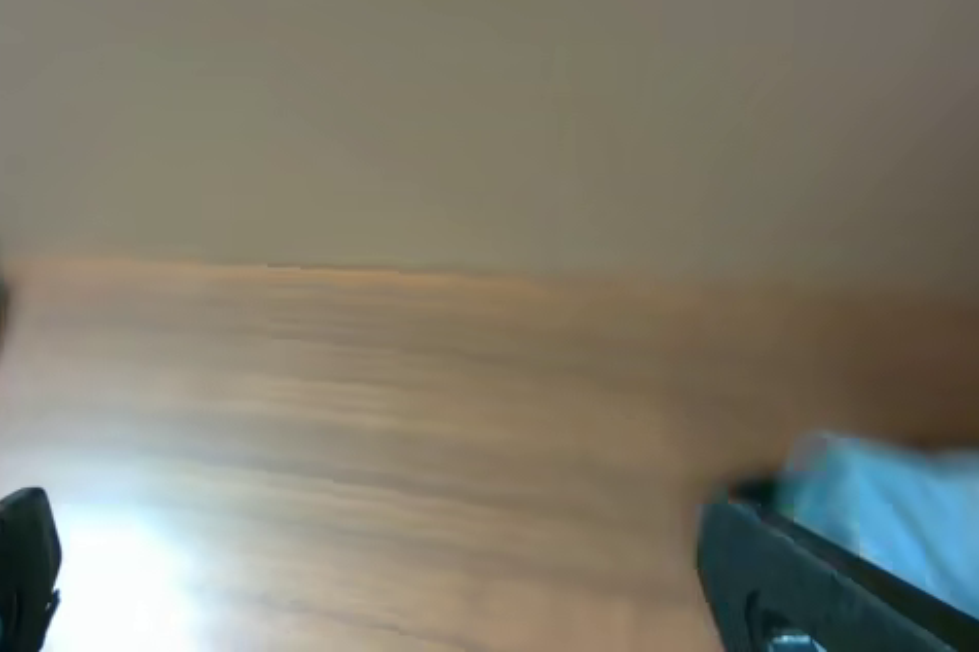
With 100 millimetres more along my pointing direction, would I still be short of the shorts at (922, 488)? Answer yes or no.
Yes

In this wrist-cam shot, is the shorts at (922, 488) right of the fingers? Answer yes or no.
Yes

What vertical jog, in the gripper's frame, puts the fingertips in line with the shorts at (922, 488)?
Down 190 millimetres

